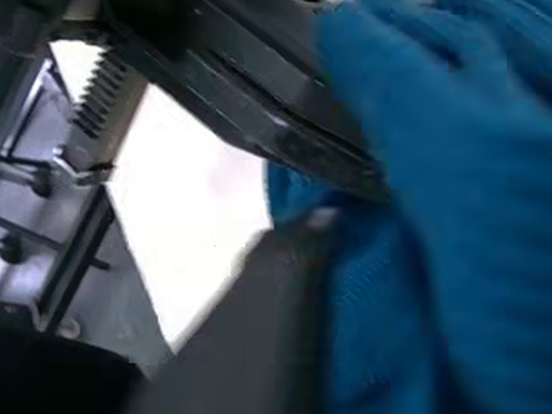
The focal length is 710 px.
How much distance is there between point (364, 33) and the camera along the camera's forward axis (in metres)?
0.089

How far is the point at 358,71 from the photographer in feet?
0.294

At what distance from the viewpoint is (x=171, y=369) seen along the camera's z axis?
67 mm

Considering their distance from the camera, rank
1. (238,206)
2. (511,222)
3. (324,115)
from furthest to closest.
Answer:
(238,206) > (324,115) > (511,222)

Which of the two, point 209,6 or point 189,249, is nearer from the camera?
point 209,6

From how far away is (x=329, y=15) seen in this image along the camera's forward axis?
3.86 inches

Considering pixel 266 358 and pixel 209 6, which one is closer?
pixel 266 358

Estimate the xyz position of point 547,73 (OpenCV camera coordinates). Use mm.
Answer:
(32, -16, 80)

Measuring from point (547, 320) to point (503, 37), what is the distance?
0.042 meters

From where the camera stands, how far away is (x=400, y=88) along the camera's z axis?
0.256 ft

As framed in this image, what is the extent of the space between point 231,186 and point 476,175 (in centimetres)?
13.8

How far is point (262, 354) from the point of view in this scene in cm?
6.5

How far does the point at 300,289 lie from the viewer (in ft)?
0.236

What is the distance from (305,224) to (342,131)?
4.0cm

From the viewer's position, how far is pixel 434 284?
74 millimetres

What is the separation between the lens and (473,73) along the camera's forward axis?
77 mm

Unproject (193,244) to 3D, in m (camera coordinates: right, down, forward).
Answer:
(-0.023, 0.010, 0.206)

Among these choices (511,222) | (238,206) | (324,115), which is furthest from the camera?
(238,206)

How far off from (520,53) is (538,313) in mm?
37

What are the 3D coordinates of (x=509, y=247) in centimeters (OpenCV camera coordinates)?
(2.1, 0.4, 6.2)

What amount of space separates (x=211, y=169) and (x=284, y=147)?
86 millimetres
